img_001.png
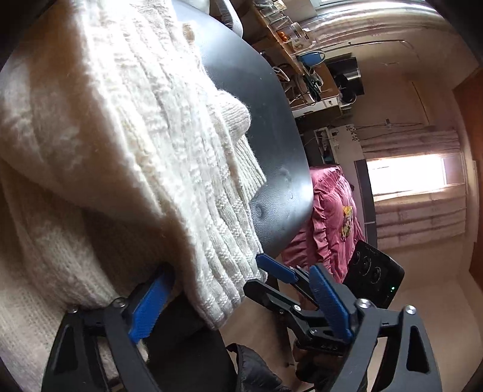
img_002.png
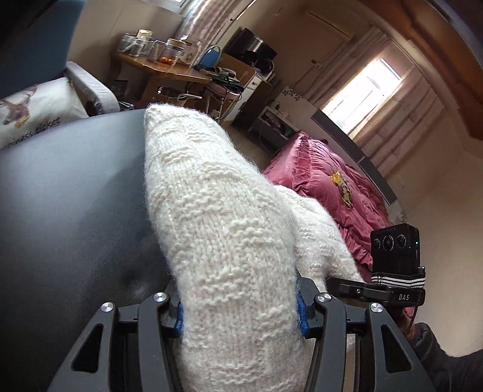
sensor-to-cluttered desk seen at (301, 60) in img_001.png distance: 121.0 cm
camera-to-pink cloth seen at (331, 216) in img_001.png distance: 88.2 cm
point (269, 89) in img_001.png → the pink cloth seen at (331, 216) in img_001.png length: 70.2 cm
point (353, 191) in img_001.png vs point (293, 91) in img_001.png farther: point (353, 191) in img_001.png
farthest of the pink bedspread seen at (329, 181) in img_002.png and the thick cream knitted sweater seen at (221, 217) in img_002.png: the pink bedspread
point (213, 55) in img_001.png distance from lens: 25.2 cm
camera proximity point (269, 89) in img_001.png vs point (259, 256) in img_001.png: point (259, 256) in img_001.png
